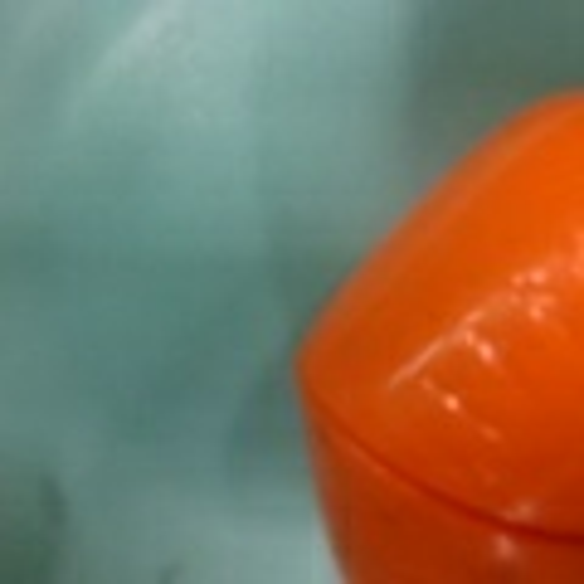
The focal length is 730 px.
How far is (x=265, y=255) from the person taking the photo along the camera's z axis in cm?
9.5

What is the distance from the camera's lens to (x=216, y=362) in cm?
9.9

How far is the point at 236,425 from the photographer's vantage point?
101 mm

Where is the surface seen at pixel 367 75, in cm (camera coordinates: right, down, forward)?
(0.6, -2.9, 9.0)

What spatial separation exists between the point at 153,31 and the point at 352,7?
24mm

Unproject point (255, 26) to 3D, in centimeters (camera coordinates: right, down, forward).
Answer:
(-0.7, -3.5, 8.9)

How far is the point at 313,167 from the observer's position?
9.3 cm

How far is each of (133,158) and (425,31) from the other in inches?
1.51

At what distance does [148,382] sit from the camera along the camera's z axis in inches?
3.91

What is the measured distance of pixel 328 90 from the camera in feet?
0.297

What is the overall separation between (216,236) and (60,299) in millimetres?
22

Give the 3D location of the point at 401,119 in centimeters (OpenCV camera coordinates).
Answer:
(1.1, -2.4, 9.1)

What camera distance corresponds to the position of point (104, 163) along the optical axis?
0.091 m

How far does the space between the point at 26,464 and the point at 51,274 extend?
0.084ft

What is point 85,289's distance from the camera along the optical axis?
95 mm

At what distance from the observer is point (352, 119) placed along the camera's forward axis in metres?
0.091

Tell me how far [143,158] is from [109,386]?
0.031 meters
